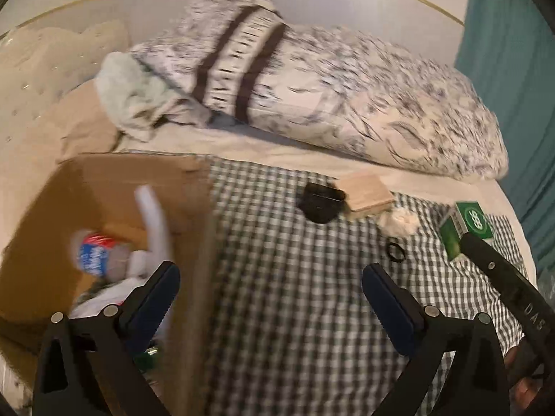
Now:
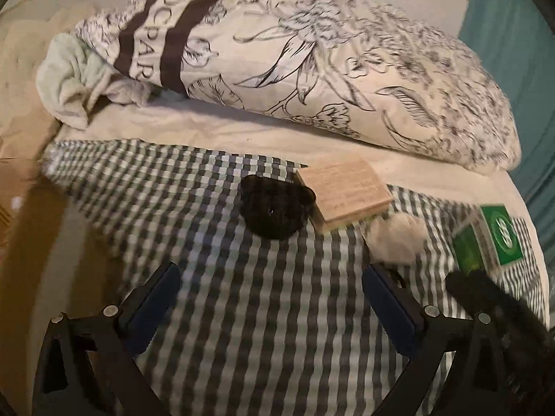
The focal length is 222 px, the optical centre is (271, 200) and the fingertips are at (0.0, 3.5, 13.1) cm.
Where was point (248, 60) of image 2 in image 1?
[299, 106]
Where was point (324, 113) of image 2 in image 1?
[348, 142]
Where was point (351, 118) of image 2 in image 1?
[366, 146]
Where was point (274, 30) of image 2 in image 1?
[316, 83]
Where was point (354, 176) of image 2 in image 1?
[368, 185]
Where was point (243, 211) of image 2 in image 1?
[300, 205]
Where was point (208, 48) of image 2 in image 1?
[271, 93]
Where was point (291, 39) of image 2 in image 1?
[327, 90]
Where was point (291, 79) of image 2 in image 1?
[326, 119]
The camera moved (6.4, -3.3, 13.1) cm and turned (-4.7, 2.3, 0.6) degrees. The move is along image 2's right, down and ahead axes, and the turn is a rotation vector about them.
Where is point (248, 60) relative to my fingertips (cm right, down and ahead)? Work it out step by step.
Match in image 1: (299, 106)
Lens distortion: too large to triangulate
Estimated depth ≈ 23.0 cm
Right of the camera ≈ -2.7 cm
Down from the camera ≈ -17.1 cm
Offset = (right, down, depth) - fingertips = (-2.7, -17.1, 23.0) - (0.0, 3.5, 13.1) = (-2.7, -20.6, 9.9) cm
Between the fingers? no
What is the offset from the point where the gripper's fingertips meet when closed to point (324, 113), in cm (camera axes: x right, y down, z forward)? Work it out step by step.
Match in image 1: (348, 142)
Lens distortion: too large to triangulate
Estimated depth ≈ 27.3 cm
Right of the camera ≈ 7.2 cm
Down from the camera ≈ -11.6 cm
Offset = (right, down, depth) - fingertips = (7.2, -11.6, 27.3) - (0.0, 3.5, 13.1) = (7.2, -15.1, 14.2) cm
Between the fingers? no
